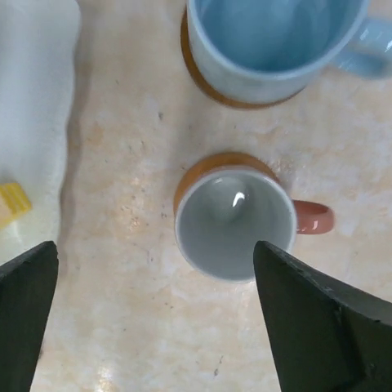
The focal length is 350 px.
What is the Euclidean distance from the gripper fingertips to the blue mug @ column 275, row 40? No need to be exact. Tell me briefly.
Estimated at 20 centimetres.

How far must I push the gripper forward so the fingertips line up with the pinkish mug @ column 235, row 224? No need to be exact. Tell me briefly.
Roughly 9 centimetres.

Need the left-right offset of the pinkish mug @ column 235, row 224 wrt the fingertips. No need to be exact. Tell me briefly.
I'd say 6 centimetres right.

